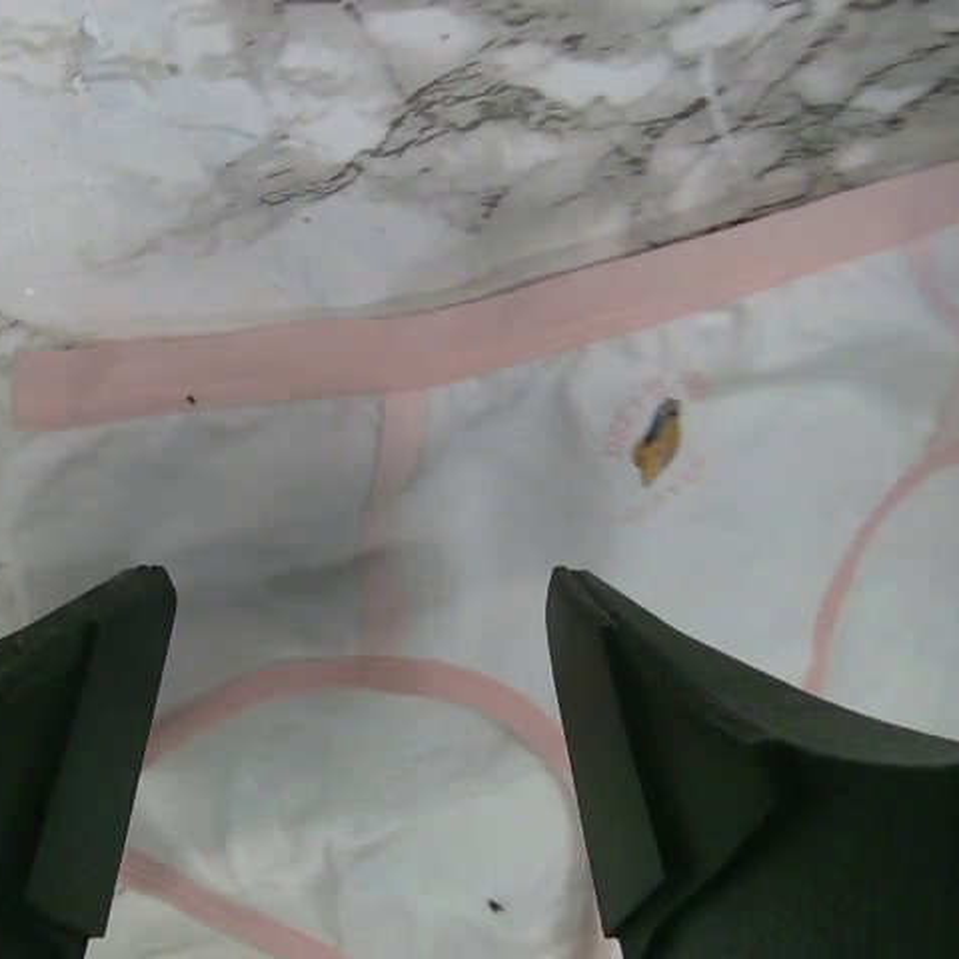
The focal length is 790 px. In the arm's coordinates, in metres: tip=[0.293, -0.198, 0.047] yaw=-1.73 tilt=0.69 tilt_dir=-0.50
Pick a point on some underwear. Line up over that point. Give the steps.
Underwear: at (756, 424)
Spot straight below the gripper: (326, 542)
Gap right in the image ≈ 0.111 m
Gap up in the image ≈ 0.023 m
Image right, in the arm's axes = (cos(yaw), sin(yaw)) = (cos(-1.73), sin(-1.73)) = (-0.159, -0.987)
Image up, in the arm's axes = (-sin(yaw), cos(yaw)) = (0.987, -0.159)
Move = gap right · image right + gap up · image up = 0.111 · (-0.159, -0.987) + 0.023 · (0.987, -0.159) = (0.005, -0.113) m
Goal = tip + move = (0.293, -0.198) + (0.005, -0.113) = (0.298, -0.311) m
Distance to move = √(0.005² + (-0.113)²) = 0.113 m
Already lined up (within 0.02 m)? 0.113 ≥ 0.02, so no
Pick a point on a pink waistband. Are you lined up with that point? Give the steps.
Pink waistband: at (330, 358)
Spot straight below the gripper: (326, 542)
Gap right in the image ≈ 0.002 m
Gap up in the image ≈ 0.041 m
Image right, in the arm's axes = (cos(yaw), sin(yaw)) = (cos(-1.73), sin(-1.73)) = (-0.159, -0.987)
Image up, in the arm's axes = (-sin(yaw), cos(yaw)) = (0.987, -0.159)
Move = gap right · image right + gap up · image up = 0.002 · (-0.159, -0.987) + 0.041 · (0.987, -0.159) = (0.040, -0.008) m
Goal = tip + move = (0.293, -0.198) + (0.040, -0.008) = (0.333, -0.206) m
Distance to move = √(0.040² + (-0.008)²) = 0.041 m
Lined up (within 0.02 m)? 0.041 ≥ 0.02, so no
